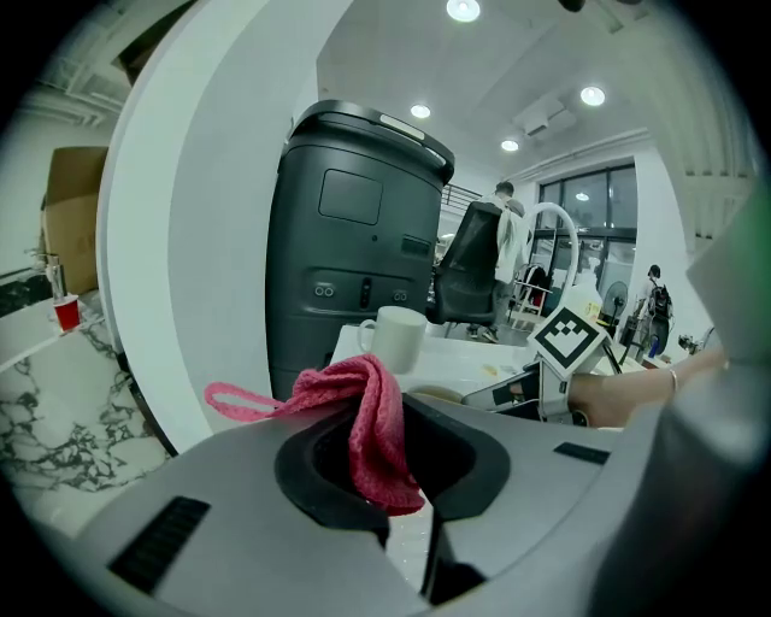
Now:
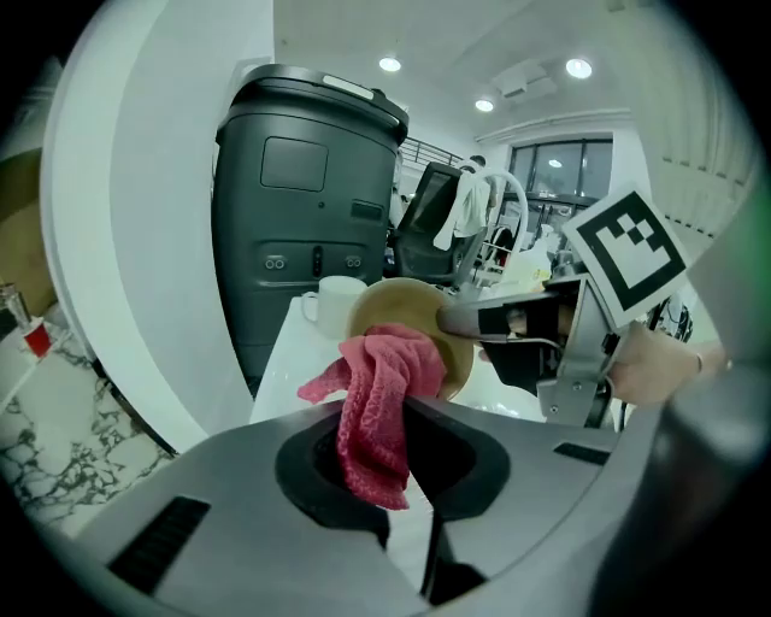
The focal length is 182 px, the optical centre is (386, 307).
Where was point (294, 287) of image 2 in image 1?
[340, 316]
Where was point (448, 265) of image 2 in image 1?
[488, 304]
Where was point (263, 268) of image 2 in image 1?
[312, 294]
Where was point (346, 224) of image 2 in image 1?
[395, 258]
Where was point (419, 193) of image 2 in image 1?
[461, 232]
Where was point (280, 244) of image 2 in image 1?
[330, 272]
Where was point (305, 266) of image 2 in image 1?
[353, 297]
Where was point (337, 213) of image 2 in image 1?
[388, 247]
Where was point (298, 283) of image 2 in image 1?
[344, 313]
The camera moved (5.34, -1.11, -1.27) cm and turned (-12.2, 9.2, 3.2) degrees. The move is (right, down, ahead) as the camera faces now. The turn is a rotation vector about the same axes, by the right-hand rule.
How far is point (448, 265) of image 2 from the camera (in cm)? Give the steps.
Match in image 1: (488, 304)
Lens distortion: small
Without the rotation = (488, 304) rotated by (12.2, -9.2, -3.2) degrees = (453, 261)
Shift in x = 453 - 448 = 5 px, too small to triangulate
Estimated depth ≈ 111.6 cm
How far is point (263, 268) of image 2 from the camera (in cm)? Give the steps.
Match in image 1: (312, 294)
Lens distortion: too large to triangulate
Estimated depth ≈ 42.8 cm
